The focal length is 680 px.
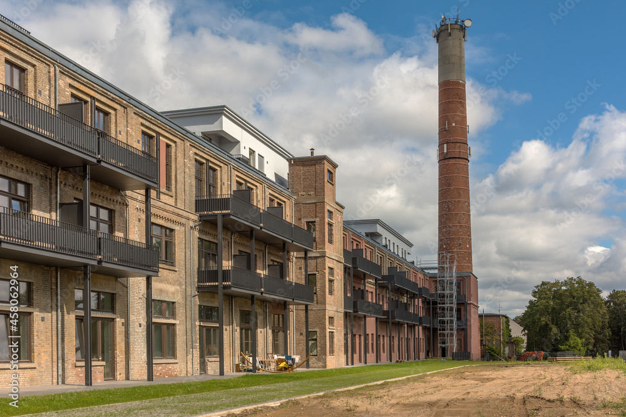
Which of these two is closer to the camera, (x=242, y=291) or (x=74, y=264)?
(x=74, y=264)

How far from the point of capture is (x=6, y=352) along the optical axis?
59.3 ft

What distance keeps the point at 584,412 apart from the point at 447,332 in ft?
199

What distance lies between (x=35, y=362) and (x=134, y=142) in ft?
29.3

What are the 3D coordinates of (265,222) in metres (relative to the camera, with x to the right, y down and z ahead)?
(-2.30, 0.68, 32.84)

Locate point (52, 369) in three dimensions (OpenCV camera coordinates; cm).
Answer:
(-742, 459, 1950)

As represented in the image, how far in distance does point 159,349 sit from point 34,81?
11043 mm

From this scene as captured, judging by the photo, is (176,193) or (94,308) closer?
(94,308)

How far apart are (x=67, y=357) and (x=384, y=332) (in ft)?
141

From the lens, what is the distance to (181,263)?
91.0 feet

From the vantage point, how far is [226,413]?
13.2 m

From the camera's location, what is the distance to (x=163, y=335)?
26.1 meters

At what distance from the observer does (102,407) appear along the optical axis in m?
14.1

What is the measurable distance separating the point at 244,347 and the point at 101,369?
11770mm

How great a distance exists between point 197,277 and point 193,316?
1.63 metres

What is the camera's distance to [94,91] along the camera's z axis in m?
22.5

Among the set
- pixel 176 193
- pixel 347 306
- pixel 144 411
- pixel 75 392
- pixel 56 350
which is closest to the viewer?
pixel 144 411

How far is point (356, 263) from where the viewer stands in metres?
49.1

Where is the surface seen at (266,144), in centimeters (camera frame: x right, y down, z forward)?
(-271, -378, 4034)

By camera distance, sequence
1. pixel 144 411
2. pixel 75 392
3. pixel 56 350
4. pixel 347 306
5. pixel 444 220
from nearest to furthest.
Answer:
pixel 144 411, pixel 75 392, pixel 56 350, pixel 347 306, pixel 444 220

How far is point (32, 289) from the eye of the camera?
1911cm

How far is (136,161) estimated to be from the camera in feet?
74.3

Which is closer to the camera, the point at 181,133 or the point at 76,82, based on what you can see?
the point at 76,82
